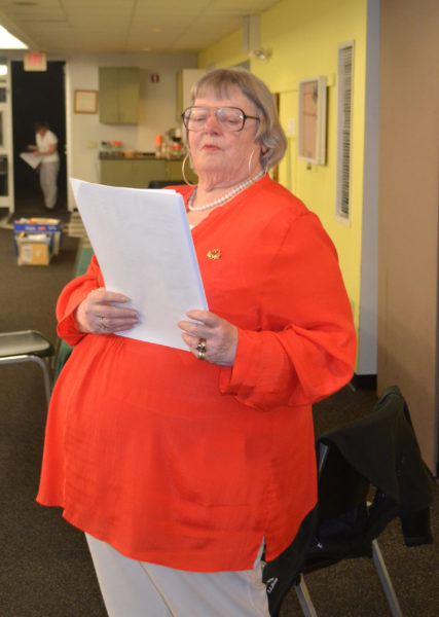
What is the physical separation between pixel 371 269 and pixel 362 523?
2.98 meters

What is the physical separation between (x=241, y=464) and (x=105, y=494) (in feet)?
0.99

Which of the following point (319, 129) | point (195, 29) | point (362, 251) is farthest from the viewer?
point (195, 29)

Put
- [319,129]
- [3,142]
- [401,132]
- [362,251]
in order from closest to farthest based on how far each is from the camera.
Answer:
[401,132] → [362,251] → [319,129] → [3,142]

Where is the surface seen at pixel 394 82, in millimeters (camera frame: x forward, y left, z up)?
(4277, -954, 1232)

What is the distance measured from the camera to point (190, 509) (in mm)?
1601

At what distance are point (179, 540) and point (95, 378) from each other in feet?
1.26

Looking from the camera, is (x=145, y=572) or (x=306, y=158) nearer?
(x=145, y=572)

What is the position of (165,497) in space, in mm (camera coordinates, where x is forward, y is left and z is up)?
(1606, 112, -387)

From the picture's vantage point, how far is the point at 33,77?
711 inches

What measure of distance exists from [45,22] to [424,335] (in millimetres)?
6947

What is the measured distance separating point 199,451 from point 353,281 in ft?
12.2

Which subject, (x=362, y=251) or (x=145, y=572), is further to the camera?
(x=362, y=251)

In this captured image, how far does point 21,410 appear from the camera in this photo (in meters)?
4.71

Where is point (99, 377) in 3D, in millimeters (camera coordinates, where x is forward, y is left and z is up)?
(1694, 260, -150)

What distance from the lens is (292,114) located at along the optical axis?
282 inches

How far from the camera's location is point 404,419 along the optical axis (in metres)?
2.07

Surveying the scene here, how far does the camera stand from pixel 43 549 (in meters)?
3.16

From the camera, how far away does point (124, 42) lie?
11773 millimetres

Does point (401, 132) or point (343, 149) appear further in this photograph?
point (343, 149)

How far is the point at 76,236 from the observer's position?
38.3 feet

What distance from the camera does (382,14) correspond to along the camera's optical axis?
4.55 meters

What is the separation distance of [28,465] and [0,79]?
11270mm
